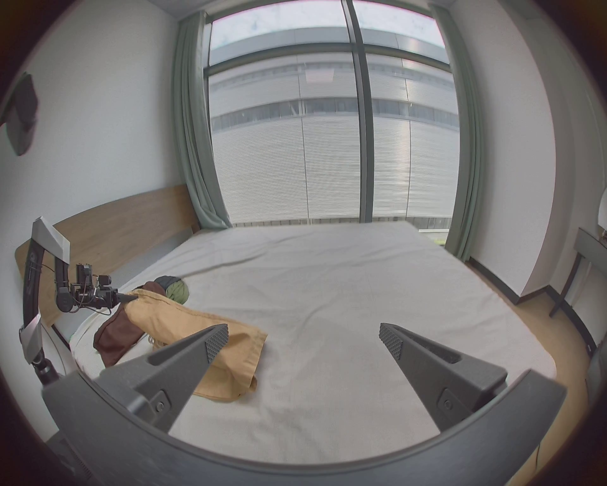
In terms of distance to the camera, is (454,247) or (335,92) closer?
(335,92)

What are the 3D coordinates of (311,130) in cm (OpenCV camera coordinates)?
(6.8, -94.3, 121.2)

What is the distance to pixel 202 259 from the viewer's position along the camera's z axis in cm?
90.1

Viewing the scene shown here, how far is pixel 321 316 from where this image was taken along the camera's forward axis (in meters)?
0.49

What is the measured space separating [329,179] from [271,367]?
1.36 meters

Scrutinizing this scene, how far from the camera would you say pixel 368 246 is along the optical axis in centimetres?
91.9

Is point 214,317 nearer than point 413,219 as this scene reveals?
Yes

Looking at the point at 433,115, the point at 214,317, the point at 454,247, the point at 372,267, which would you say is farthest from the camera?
the point at 454,247

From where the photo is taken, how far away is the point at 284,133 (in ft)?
4.01

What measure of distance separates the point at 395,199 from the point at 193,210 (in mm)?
1872

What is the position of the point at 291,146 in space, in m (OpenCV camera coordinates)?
(-0.097, -0.813, 1.264)

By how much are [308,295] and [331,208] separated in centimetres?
102.1

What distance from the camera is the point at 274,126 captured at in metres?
1.20

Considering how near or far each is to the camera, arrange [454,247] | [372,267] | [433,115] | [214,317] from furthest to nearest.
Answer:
[454,247] → [433,115] → [372,267] → [214,317]

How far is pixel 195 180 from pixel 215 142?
1.273ft

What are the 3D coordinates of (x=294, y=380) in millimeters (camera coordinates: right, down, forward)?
(-20, 322, 316)

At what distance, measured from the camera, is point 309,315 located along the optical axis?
0.50 metres

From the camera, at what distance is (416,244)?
0.90 m

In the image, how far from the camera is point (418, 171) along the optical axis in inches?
46.07

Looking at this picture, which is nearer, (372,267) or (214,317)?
(214,317)

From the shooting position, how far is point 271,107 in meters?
1.14

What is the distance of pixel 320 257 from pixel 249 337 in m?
0.57

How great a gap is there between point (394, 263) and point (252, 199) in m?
1.25
